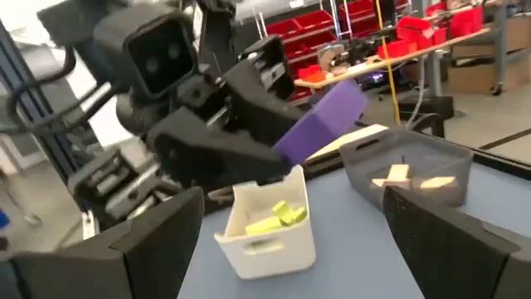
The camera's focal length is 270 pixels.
(1) sideways and vertical correction to aim the gripper at the purple block @ [327, 121] (cm)? A rough figure will do. Say it as you would aloud.
Solution: one centimetre to the right, three centimetres up
